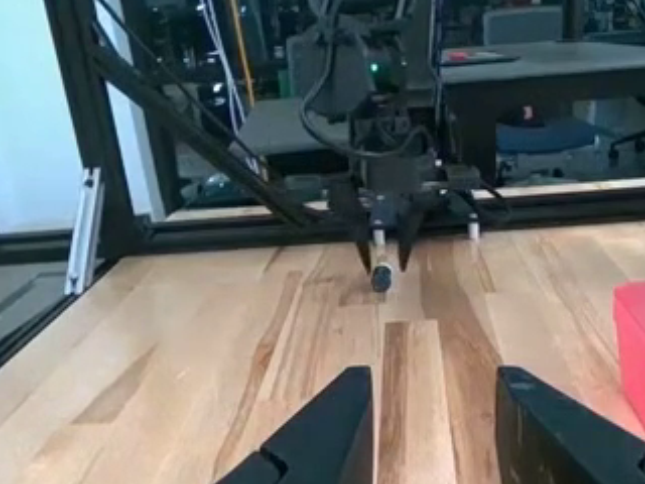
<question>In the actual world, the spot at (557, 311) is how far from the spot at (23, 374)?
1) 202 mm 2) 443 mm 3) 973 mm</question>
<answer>2) 443 mm</answer>
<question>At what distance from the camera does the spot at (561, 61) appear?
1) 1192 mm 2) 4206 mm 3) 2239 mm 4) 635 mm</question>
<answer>1) 1192 mm</answer>
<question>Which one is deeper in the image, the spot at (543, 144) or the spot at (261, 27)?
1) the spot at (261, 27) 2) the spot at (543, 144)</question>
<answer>1) the spot at (261, 27)</answer>
